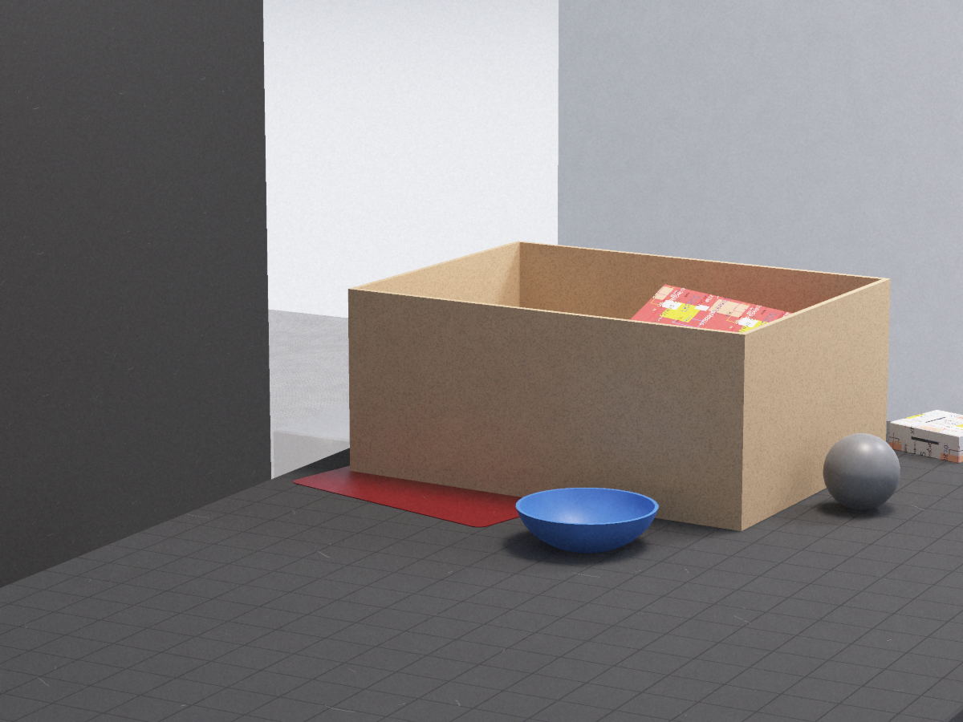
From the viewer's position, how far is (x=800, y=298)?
2.709 m

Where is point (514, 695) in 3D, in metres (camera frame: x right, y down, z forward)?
(0.023, 0.235, 2.031)

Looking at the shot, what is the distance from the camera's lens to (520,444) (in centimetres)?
255.0

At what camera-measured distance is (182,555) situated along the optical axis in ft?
7.809

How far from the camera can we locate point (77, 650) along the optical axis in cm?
213.3

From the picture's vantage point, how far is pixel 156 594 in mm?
2273

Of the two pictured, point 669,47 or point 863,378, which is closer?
point 863,378

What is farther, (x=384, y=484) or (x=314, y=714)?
(x=384, y=484)

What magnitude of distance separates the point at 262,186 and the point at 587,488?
32.69 inches

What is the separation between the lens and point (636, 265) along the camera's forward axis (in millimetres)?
2795

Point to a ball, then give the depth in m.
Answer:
(861, 471), 2.482 m

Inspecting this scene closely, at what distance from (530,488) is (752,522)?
0.209m

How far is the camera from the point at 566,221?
7.985 metres

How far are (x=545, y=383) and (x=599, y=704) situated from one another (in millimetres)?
560

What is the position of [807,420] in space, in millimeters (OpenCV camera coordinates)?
(287, 53, 2540)

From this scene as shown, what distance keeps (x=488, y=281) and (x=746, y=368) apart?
45.7cm

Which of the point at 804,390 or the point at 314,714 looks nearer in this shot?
the point at 314,714

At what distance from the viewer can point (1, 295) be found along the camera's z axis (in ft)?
9.112

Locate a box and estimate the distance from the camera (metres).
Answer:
(929, 436), 2.698 metres
